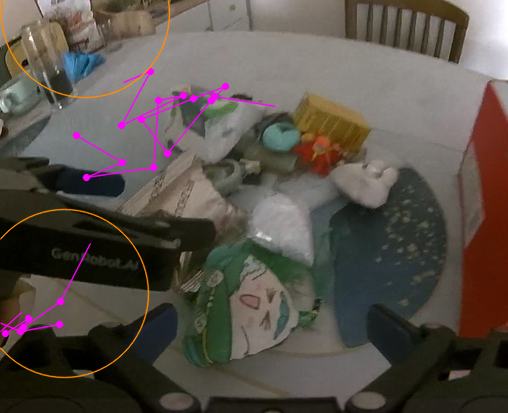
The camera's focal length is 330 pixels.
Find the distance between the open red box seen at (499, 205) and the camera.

approximately 16.7 centimeters

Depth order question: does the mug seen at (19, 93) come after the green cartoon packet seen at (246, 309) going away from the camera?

yes

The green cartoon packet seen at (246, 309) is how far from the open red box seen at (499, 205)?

approximately 17.5 centimeters

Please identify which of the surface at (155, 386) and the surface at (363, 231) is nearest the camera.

the surface at (155, 386)

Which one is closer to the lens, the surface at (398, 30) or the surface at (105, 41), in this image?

the surface at (105, 41)

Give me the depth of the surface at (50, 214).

approximately 10.9 centimeters

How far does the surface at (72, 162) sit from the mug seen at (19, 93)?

approximately 32.0 centimeters

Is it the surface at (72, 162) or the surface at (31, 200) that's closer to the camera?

the surface at (31, 200)

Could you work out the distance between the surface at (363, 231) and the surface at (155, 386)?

approximately 22.5 centimeters

